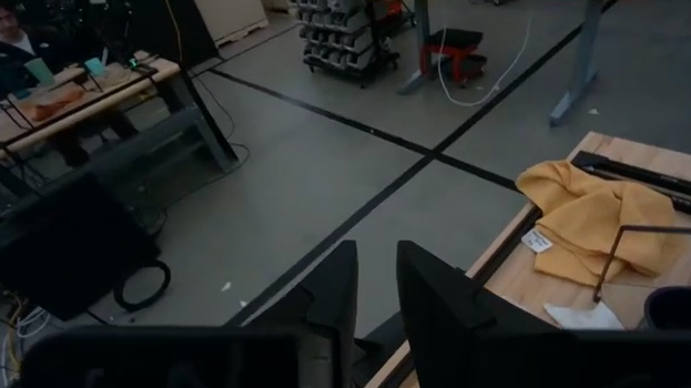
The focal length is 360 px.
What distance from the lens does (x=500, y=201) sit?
77.48 inches

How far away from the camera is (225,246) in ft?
7.155

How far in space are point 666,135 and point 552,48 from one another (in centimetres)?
145.1

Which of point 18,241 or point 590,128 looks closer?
point 18,241

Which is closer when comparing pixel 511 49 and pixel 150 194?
pixel 150 194

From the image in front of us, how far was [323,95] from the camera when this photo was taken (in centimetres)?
343.8

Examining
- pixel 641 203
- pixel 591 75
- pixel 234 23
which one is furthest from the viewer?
pixel 234 23

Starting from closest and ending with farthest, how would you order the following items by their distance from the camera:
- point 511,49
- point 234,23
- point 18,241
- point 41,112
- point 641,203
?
point 641,203
point 18,241
point 41,112
point 511,49
point 234,23

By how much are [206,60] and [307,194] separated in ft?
10.945

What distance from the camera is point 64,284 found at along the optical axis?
74.11 inches

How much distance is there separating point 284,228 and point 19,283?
51.66 inches

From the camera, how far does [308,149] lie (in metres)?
2.801

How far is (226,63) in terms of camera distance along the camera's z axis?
4657 millimetres

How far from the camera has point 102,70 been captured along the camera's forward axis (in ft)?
7.645

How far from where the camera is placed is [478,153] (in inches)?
91.41

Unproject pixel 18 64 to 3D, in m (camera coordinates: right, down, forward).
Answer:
(-1.701, -0.671, 1.885)

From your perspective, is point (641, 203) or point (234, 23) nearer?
point (641, 203)

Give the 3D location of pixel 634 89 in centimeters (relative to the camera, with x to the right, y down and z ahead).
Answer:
(201.3, -72.9, 245.2)

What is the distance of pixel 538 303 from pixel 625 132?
83.80 inches

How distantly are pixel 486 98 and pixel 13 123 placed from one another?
10.067 ft

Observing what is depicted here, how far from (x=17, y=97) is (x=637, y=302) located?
270.2 centimetres

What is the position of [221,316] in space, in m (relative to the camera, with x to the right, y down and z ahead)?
(-0.627, 0.618, 1.807)

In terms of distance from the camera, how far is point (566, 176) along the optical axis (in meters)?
0.752
